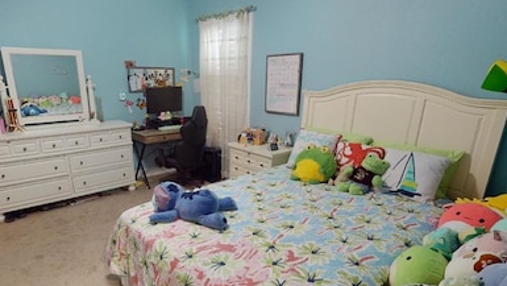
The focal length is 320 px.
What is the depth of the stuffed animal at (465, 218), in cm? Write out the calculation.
Endpoints: (438, 218), (501, 218)
Physical span ≈ 32.8 cm
Span in pixels = 501 - 438 = 63 px
Depth = focal length × physical span / span in pixels = 320 × 32.8 / 63 = 166.6 cm
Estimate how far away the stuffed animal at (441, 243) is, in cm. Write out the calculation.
Endpoints: (429, 232), (457, 248)
Physical span ≈ 15.5 cm
Span in pixels = √((457 - 429)² + (248 - 232)²) = 32 px
Depth = focal length × physical span / span in pixels = 320 × 15.5 / 32 = 155.0 cm
